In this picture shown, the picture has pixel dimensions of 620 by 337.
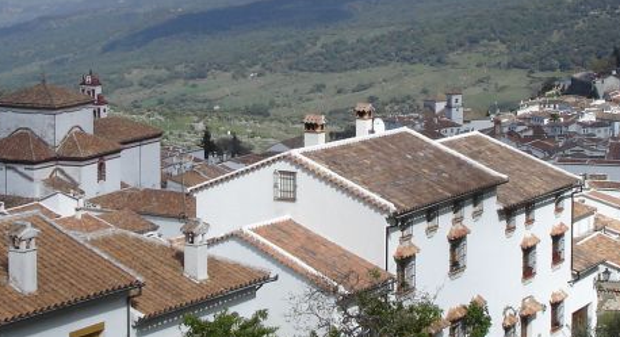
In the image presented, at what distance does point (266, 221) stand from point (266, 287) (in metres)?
3.05

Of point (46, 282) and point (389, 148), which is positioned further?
point (389, 148)

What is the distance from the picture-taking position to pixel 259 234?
25.9m

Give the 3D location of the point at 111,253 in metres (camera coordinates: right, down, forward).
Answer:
(-3.32, 1.43, 22.44)

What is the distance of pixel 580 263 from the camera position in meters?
36.6

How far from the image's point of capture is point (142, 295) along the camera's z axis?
20949 mm

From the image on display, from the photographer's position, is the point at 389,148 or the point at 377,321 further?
the point at 389,148

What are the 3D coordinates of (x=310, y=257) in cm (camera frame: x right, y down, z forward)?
(1, 171, 2566)

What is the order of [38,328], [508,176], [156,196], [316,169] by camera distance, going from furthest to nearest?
[156,196]
[508,176]
[316,169]
[38,328]

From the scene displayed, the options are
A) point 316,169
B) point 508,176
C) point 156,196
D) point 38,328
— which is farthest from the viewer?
point 156,196

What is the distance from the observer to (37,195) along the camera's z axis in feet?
172

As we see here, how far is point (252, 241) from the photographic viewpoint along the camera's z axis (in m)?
25.2

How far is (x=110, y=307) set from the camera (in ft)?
65.9

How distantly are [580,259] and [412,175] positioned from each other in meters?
9.31

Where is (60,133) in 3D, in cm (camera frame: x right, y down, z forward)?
(-1023, -144, 5510)

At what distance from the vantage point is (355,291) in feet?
70.1

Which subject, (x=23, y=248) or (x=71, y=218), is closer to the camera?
(x=23, y=248)

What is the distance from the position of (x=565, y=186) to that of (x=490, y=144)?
2.49 metres

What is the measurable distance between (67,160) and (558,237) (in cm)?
2495

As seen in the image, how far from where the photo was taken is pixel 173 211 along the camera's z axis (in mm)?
44534

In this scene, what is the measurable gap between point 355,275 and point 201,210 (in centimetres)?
518

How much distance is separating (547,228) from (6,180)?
26481mm

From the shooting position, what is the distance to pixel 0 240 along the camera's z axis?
799 inches
